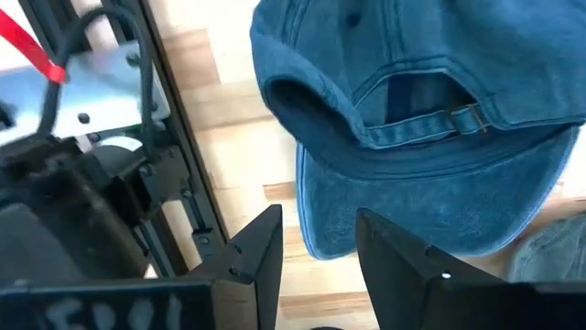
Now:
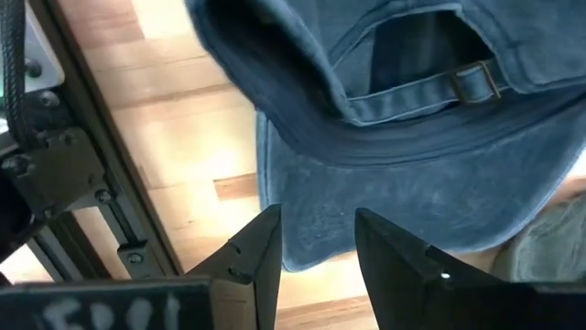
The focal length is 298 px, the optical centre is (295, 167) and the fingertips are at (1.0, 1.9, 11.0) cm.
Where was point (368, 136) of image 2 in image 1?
[383, 156]
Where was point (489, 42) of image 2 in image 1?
[471, 92]
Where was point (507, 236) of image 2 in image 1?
[503, 243]
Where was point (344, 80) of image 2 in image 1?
[365, 114]
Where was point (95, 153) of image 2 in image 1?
[185, 163]
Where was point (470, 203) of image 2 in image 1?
[471, 214]
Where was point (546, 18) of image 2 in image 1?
[511, 77]
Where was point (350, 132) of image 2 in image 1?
[368, 153]
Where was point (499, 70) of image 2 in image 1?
[481, 111]
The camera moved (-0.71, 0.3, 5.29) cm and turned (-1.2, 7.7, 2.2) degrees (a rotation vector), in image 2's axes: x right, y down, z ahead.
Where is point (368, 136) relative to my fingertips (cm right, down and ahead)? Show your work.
Match in image 1: (383, 156)
Lens distortion: small
Without the rotation = (383, 156) rotated by (1.2, -7.7, -2.2) degrees = (340, 148)
Disparity in x = 340 − 368 = -28 px
Pixels from centre = 340 − 295 = 45 px
Depth = (focal length × move right − pixels from centre × move ahead) / disparity = (298 × (-0.71) − 45 × 5.29) / (-28) = (-211.58 − 238.05) / (-28) = -449.63 / (-28) = 16.1 cm
Right of the camera = (x − centre x) × depth / focal length = (368 − 295) × 16.1 / 298 = 3.9 cm
Down from the camera = (y − centre y) × depth / focal length = (136 − 167) × 16.1 / 298 = -1.7 cm
Offset = (right, down, depth) − fingertips = (3.9, -1.7, 16.1) − (1.0, 1.9, 11.0) = (2.9, -3.6, 5.1) cm
Between the fingers? no
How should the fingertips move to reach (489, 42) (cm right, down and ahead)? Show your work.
Match in image 1: (471, 92)
Lens distortion: small
Without the rotation = (471, 92) rotated by (1.2, -7.7, -2.2) degrees = (419, 85)
Disparity in x = 419 − 489 = -70 px
Pixels from centre = 419 − 295 = 124 px
Depth = (focal length × move right − pixels from centre × move ahead) / disparity = (298 × (-0.71) − 124 × 5.29) / (-70) = (-211.58 − 655.96) / (-70) = -867.54 / (-70) = 12.4 cm
Right of the camera ≈ 8.2 cm
Down from the camera ≈ -5.3 cm
Offset = (right, down, depth) − fingertips = (8.2, -5.3, 12.4) − (1.0, 1.9, 11.0) = (7.2, -7.2, 1.4) cm
Between the fingers? no
